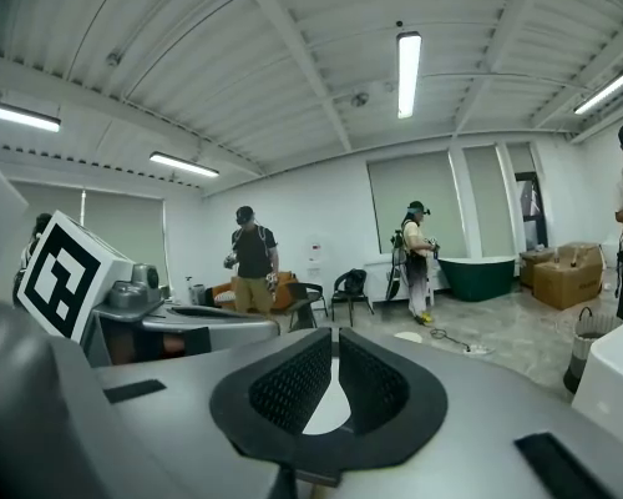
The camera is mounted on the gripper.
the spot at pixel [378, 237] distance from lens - 10.2 feet
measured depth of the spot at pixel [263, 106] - 6.4 feet
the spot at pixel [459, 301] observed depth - 7.4 feet
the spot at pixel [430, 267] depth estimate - 7.9 feet
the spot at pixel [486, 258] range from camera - 7.4 feet
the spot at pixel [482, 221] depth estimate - 8.0 feet
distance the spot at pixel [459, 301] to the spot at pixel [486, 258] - 2.8 feet
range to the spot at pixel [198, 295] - 12.8 feet
